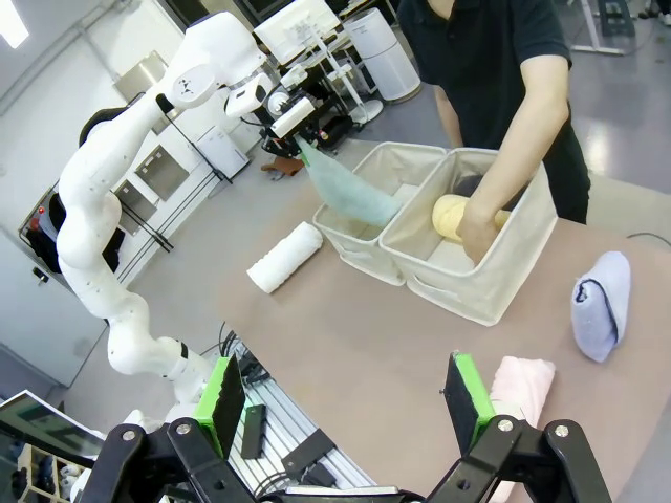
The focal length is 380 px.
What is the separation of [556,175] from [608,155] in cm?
141.5

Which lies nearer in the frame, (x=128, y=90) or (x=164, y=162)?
(x=128, y=90)

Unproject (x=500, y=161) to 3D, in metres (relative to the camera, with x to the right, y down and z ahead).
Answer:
(0.264, -0.159, 0.561)

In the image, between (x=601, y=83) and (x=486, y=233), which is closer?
(x=486, y=233)

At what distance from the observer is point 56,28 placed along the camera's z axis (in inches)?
102.72

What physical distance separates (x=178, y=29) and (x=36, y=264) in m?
2.96

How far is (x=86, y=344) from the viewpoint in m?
3.70

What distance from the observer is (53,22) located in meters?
2.56

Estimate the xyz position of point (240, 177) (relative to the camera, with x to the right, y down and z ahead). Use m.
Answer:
(-1.048, -0.918, 4.055)

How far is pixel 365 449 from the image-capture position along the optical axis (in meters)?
0.60

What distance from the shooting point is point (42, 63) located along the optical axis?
105.44 inches

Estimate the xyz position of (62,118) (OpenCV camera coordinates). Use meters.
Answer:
(-2.822, -1.468, 3.028)

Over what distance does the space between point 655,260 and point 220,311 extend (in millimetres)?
1081

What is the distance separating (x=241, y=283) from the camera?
1118mm

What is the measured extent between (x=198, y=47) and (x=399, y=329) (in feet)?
2.05

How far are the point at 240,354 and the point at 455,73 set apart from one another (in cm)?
95.3

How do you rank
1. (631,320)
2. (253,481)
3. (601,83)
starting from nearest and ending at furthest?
(631,320)
(253,481)
(601,83)

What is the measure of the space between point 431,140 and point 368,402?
91.99 inches

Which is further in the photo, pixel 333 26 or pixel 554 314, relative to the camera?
pixel 333 26

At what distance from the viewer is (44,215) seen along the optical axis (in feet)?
10.03

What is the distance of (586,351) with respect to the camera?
1.530ft

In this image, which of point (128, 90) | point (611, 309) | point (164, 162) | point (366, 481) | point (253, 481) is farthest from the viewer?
point (164, 162)

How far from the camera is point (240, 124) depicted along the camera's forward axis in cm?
412.4
